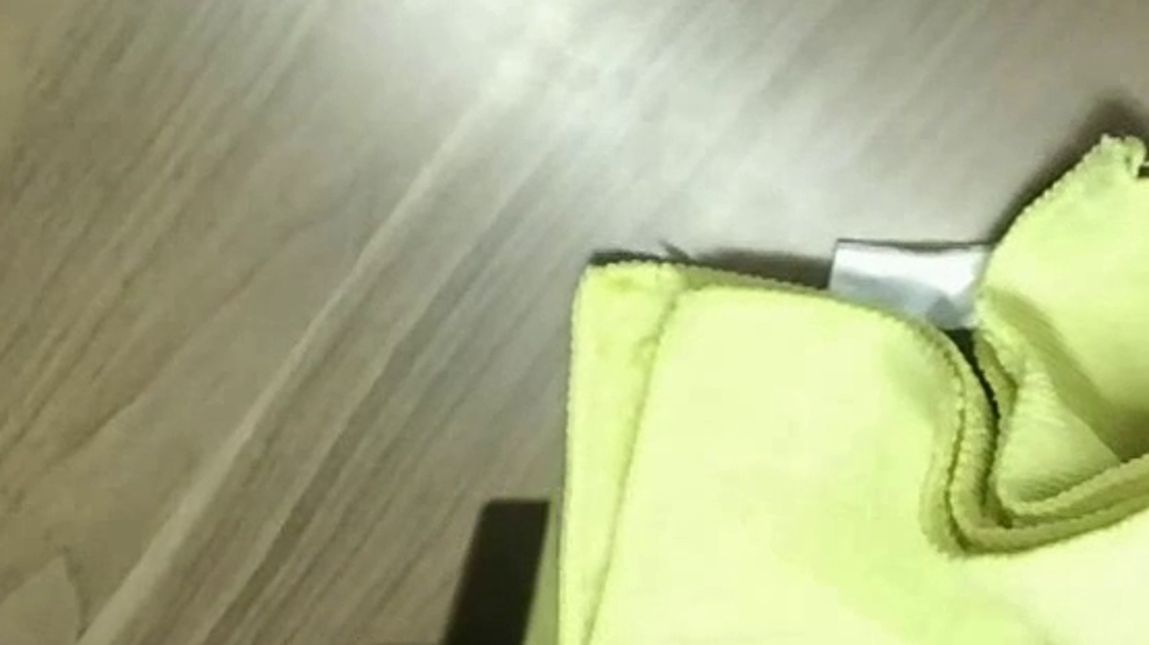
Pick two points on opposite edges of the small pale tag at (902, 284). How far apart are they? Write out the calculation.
Actual size ~ 3.3 cm
Edge pixels: (826, 282), (977, 287)
Size in pixels = sqrt((977 - 826)**2 + (287 - 282)**2) = 151 px
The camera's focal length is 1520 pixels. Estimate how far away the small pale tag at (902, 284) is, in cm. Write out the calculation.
Depth = focal length * actual size / size in pixels = 1520 * 3.3 / 151 = 33.2 cm
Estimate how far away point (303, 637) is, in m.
0.40
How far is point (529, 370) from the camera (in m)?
0.35
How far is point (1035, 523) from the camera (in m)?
0.31
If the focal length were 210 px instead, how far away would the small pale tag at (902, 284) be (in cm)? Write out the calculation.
Depth = focal length * actual size / size in pixels = 210 * 3.3 / 151 = 4.6 cm
